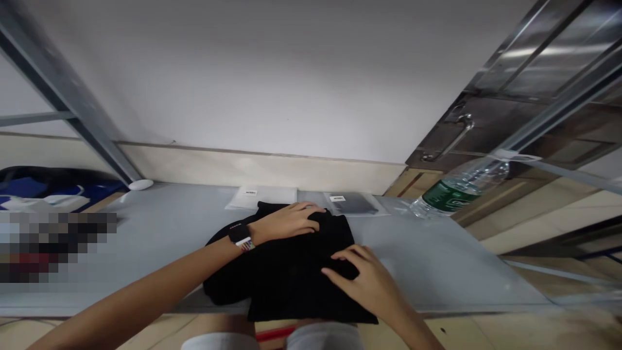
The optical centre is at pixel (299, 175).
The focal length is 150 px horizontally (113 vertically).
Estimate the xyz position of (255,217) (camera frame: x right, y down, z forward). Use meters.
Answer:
(-0.119, 0.153, 0.419)

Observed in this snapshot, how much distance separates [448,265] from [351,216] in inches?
10.12

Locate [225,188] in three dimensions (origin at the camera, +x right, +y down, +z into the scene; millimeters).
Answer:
(-260, 59, 544)

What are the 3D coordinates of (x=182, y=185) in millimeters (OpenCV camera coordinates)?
(-413, 47, 547)

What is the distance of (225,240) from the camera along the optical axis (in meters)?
0.268

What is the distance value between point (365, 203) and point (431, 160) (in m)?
0.381

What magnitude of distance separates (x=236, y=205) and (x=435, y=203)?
0.617 metres

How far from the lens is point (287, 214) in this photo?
0.342 metres

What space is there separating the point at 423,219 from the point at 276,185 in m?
0.529

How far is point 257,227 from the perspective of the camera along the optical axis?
1.000 feet

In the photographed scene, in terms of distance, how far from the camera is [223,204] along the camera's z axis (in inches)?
18.49

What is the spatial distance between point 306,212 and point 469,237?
552 mm

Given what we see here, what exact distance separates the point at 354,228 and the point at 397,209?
23.5 centimetres

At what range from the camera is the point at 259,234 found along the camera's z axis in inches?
11.61

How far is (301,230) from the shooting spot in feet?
1.143

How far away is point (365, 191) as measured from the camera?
607mm

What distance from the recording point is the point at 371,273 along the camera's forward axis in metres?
0.273

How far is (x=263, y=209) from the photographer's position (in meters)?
0.444
